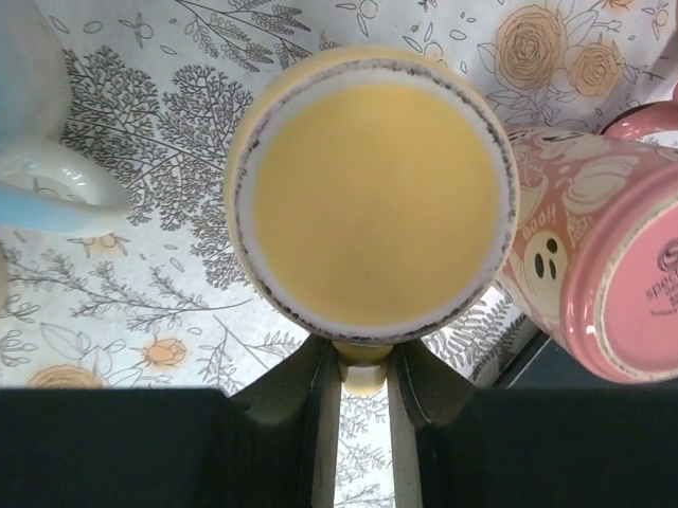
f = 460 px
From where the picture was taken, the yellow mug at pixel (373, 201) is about 8.9 cm away.
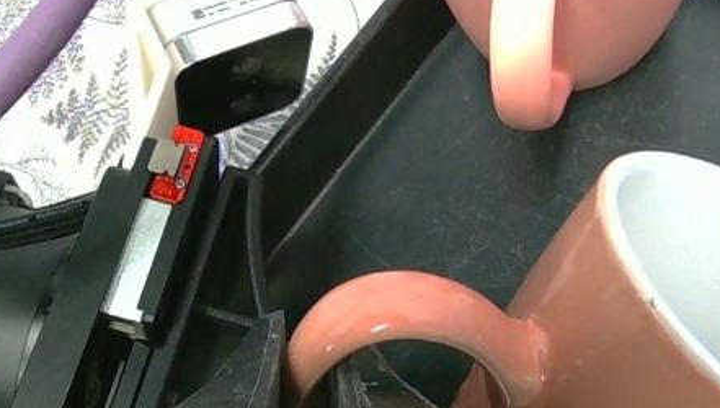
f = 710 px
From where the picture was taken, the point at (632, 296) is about 11.2 cm away.
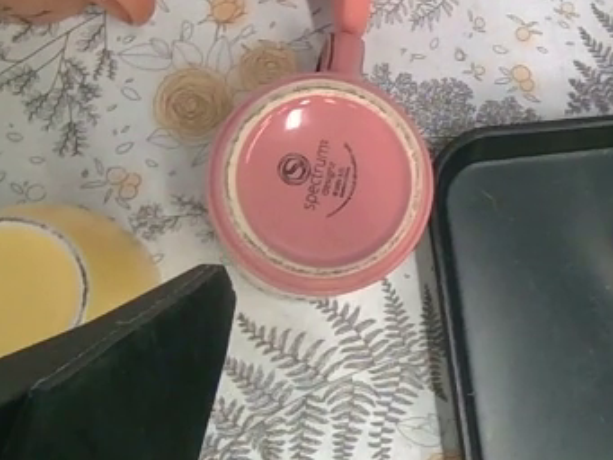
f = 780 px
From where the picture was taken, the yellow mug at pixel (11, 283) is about 29.8 cm away.
